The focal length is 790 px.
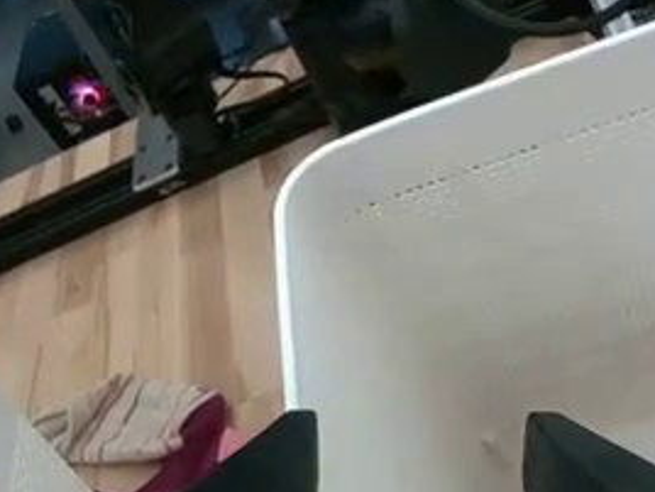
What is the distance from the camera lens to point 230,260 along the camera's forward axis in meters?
0.67

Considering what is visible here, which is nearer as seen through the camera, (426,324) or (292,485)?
(292,485)

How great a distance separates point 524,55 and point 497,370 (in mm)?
458

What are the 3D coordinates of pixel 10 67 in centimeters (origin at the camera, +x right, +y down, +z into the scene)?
(-142.8, -80.0, 370.1)

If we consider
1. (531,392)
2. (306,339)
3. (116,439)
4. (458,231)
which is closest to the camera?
(306,339)

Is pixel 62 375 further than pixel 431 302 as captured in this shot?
Yes

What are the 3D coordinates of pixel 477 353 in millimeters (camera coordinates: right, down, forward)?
(62, 45, 322)

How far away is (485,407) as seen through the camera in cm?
34.8

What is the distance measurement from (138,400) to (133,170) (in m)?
0.31

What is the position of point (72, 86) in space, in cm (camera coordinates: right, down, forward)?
(-70.3, -43.4, 225.2)

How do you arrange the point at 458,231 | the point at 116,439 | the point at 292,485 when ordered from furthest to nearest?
the point at 116,439
the point at 458,231
the point at 292,485

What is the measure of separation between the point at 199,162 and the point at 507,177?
54.2cm

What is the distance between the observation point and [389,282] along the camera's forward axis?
285mm

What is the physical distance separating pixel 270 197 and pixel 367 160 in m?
0.47

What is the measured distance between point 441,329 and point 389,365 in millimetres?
38

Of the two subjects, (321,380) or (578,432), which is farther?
(321,380)

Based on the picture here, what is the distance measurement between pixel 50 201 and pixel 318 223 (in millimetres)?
646

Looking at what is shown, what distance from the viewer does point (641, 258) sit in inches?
11.40

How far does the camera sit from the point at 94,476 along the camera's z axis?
1.780ft

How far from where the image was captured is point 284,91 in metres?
0.79

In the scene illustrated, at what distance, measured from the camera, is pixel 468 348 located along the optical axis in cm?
31.9

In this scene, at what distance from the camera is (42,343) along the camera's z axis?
2.276 ft

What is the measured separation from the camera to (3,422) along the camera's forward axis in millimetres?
308
